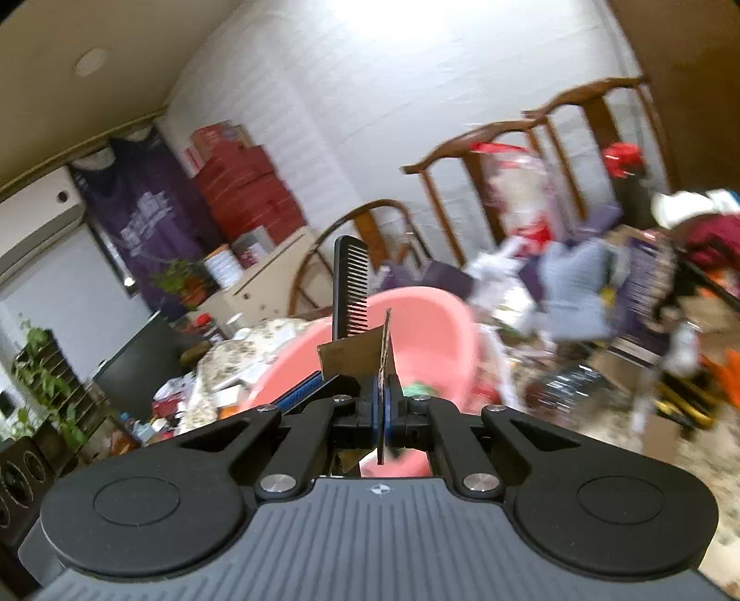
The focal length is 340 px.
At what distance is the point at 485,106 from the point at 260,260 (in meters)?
1.150

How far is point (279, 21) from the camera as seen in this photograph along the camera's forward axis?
118.6 cm

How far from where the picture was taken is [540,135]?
3.645ft

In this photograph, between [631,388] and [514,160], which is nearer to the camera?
[631,388]

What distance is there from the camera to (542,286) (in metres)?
0.361

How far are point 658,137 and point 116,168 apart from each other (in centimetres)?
248.3

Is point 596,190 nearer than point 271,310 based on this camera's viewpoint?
Yes

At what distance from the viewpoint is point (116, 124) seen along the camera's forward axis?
1395mm

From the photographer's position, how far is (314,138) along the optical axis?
153.8cm

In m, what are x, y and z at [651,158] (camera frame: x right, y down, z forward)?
(1.075, -0.562, 0.977)

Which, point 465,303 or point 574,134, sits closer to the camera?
point 465,303

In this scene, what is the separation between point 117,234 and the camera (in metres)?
1.451

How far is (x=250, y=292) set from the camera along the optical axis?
139.2 centimetres

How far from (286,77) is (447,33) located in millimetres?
798

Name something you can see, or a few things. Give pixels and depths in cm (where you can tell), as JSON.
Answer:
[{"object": "pink basin", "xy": [430, 333], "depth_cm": 44.4}, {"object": "comb", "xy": [350, 287]}, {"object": "plant shelf", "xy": [46, 379]}, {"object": "cluttered marble-patterned table", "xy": [601, 407], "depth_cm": 28.5}]

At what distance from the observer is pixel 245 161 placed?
5.046 feet

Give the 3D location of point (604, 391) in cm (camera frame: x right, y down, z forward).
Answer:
(21.3, 8.8, 27.3)

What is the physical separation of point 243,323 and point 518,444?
123.8cm
